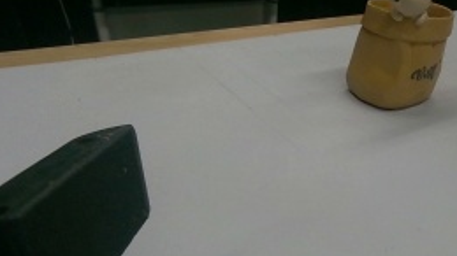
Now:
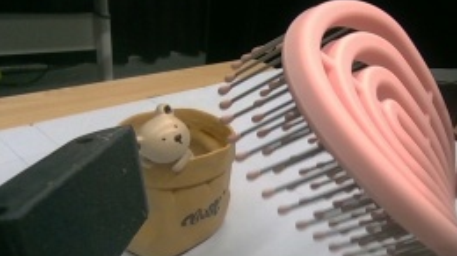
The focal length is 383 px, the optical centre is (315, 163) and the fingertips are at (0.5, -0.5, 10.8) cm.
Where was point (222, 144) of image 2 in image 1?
[447, 14]
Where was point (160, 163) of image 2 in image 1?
[408, 17]
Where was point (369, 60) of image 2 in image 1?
out of view
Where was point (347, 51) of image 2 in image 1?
out of view
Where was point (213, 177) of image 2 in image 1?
[437, 41]
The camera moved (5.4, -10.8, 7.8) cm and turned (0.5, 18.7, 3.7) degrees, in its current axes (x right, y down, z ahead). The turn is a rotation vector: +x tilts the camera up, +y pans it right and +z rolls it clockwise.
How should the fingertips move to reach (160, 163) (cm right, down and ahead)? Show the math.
Same point in image 1: (408, 17)
Lens distortion: small
Corrected for the turn = (408, 17) rotated by (-0.5, -18.7, -3.7) degrees = (272, 22)
Disparity in y = 22 − 163 = -141 px
Pixels from centre = 22 − 163 = -141 px
Depth = (focal length × move down − pixels from centre × move ahead) / disparity = (383 × (-10.8) − (-141) × 7.8) / (-141) = (-4136.4 − (-1099.8)) / (-141) = -3036.6 / (-141) = 21.5 cm
Right of the camera = (x − centre x) × depth / focal length = (160 − 315) × 21.5 / 383 = -8.7 cm
Down from the camera = (y − centre y) × depth / focal length = (163 − 163) × 21.5 / 383 = 0.0 cm
Offset = (right, down, depth) − fingertips = (-8.7, 0.0, 21.5) − (0.5, -0.5, 10.8) = (-9.2, 0.5, 10.7) cm
Is that point where the fingertips would close? no
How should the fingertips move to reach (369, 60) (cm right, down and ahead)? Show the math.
Same point in image 1: out of view, so can't triangulate
Estimated depth ≈ 10.3 cm
Right of the camera = (x − centre x) × depth / focal length = (369 − 315) × 10.3 / 383 = 1.5 cm
Down from the camera = (y − centre y) × depth / focal length = (60 − 163) × 10.3 / 383 = -2.8 cm
Offset = (right, down, depth) − fingertips = (1.5, -2.8, 10.3) − (0.5, -0.5, 10.8) = (1.0, -2.3, -0.5) cm
Is that point where the fingertips would close? no
